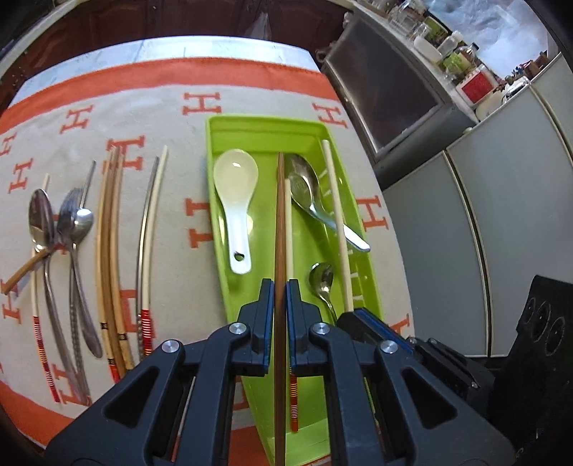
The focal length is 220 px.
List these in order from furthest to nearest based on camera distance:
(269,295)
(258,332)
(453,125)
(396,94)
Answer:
(396,94), (453,125), (269,295), (258,332)

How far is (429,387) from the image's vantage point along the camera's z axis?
0.04 metres

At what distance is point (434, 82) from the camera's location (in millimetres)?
373

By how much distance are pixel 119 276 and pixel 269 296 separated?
13.3 cm

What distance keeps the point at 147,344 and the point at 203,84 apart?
293 millimetres

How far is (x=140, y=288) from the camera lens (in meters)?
0.14

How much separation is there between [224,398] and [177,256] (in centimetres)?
13.8

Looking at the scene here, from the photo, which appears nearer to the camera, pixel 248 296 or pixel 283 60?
pixel 248 296

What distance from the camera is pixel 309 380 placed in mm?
160

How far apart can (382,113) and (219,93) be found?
56.5 cm

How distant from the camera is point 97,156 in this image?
0.529 feet

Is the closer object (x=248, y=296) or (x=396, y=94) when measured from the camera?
(x=248, y=296)

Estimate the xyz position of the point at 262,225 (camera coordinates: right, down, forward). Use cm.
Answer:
(-1.6, 0.0, 19.5)

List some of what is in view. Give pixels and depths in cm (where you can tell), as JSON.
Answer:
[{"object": "large metal spoon", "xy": [304, 186], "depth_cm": 21.0}, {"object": "brown wooden chopstick", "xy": [280, 215]}, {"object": "orange-and-cream H-patterned cloth", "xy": [179, 118], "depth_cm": 20.4}, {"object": "white ceramic spoon", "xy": [236, 186], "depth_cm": 18.5}, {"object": "small metal spoon", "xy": [322, 280], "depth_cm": 18.3}, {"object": "green tray", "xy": [265, 120], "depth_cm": 18.4}]

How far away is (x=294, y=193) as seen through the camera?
205 mm

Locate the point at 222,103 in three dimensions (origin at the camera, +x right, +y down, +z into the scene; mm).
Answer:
(-70, -146, 229)

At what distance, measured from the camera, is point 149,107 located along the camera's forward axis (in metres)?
0.20

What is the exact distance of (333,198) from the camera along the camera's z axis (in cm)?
15.5
